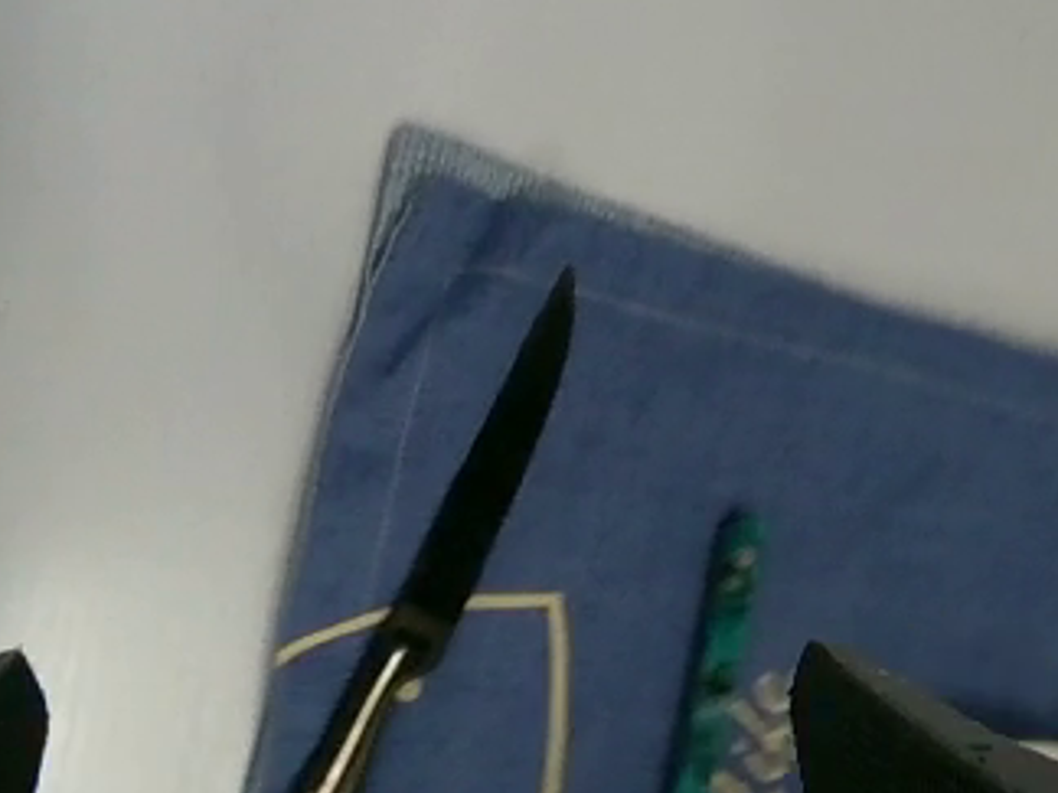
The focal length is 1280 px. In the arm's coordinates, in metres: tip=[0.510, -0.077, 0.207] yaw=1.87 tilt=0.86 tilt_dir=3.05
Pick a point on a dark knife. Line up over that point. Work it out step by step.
Dark knife: pixel (406, 644)
Spot straight below the gripper: (120, 524)
Error right in the image ≈ 0.075 m
Error up in the image ≈ -0.036 m
Image right, in the arm's axes = (cos(yaw), sin(yaw)) = (cos(1.87), sin(1.87)) = (-0.295, 0.956)
Image up, in the arm's axes = (-sin(yaw), cos(yaw)) = (-0.956, -0.295)
Move = error right × image right + error up × image up = 0.075 × (-0.295, 0.956) + (-0.036) × (-0.956, -0.295) = (0.012, 0.082) m
New position = tip + move = (0.510, -0.077) + (0.012, 0.082) = (0.522, 0.005) m
Distance to move = √(0.012² + 0.082²) = 0.083 m
Lined up before the move (within 0.02 m)? 0.083 ≥ 0.02, so no
